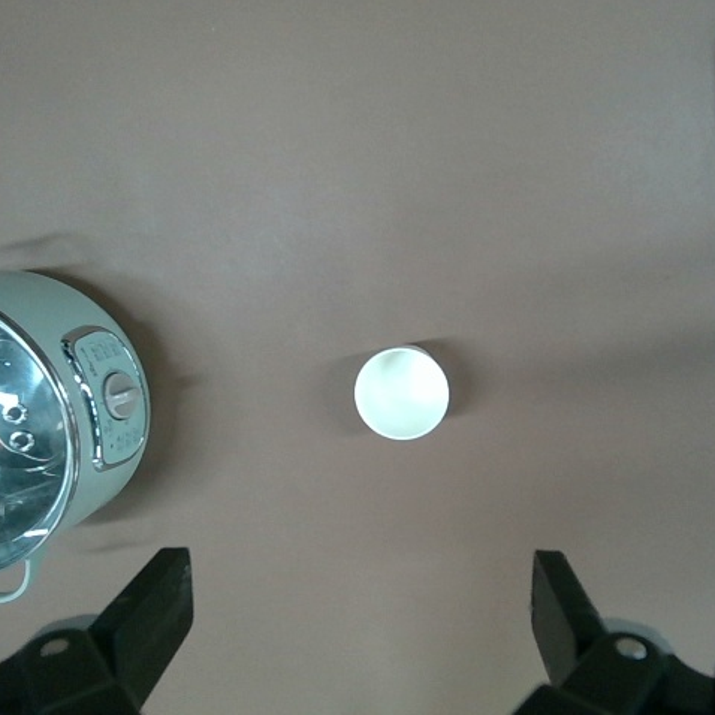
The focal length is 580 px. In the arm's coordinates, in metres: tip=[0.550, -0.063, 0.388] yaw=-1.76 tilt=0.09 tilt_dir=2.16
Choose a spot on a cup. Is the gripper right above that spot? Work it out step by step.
Cup: pixel (401, 389)
Where the gripper would land: (413, 368)
Gap right in the image ~ -0.011 m
Gap up in the image ~ -0.021 m
Image right, in the arm's axes = (cos(yaw), sin(yaw)) = (cos(-1.76), sin(-1.76)) = (-0.188, -0.982)
Image up, in the arm's axes = (-sin(yaw), cos(yaw)) = (0.982, -0.188)
Move = gap right * image right + gap up * image up = -0.011 * (-0.188, -0.982) + (-0.021) * (0.982, -0.188) = (-0.019, 0.015) m
Goal = tip + move = (0.550, -0.063) + (-0.019, 0.015) = (0.531, -0.048) m
Length of the move = sqrt((-0.019)**2 + 0.015**2) = 0.024 m
Lined up (within 0.02 m)? 0.024 >= 0.02, so no
